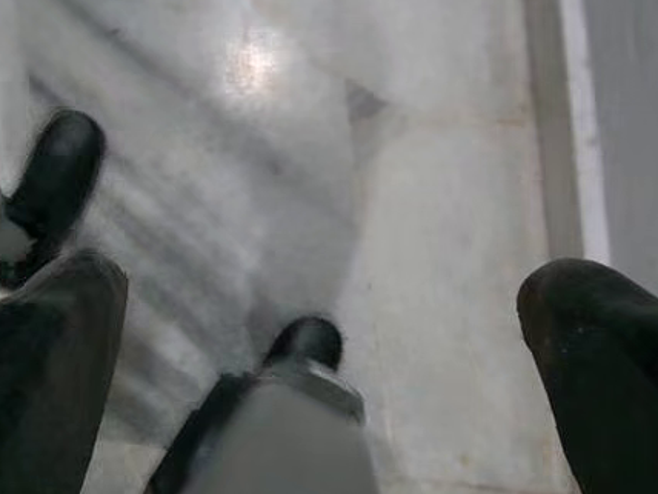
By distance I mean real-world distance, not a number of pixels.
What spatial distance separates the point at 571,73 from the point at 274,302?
1.101 feet

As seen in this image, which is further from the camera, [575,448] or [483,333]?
[483,333]

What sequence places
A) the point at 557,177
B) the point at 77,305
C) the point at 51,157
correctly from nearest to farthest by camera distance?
1. the point at 77,305
2. the point at 51,157
3. the point at 557,177

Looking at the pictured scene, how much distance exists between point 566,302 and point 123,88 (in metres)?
0.60

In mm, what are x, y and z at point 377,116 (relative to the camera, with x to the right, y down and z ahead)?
(46, -129, 619)

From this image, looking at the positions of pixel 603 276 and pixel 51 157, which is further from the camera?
pixel 51 157

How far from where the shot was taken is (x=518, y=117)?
0.62m

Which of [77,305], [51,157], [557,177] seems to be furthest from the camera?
[557,177]

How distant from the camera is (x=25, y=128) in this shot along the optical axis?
2.001 ft

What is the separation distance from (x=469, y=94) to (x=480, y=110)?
1.8cm

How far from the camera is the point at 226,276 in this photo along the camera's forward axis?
621 mm

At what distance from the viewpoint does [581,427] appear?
0.09 meters

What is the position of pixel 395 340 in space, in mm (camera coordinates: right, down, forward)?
(65, 93, 626)

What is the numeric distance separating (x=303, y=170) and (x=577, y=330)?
21.43 inches

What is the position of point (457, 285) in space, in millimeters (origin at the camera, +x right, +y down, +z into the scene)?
(124, 38, 624)

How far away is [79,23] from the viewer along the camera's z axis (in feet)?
1.99

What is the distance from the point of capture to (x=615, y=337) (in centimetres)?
7.8

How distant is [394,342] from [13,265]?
363mm

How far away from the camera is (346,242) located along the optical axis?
0.62 m

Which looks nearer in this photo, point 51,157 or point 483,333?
point 51,157

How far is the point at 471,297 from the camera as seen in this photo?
2.049 feet

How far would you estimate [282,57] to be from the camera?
24.21 inches

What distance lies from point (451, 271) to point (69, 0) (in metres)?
0.47
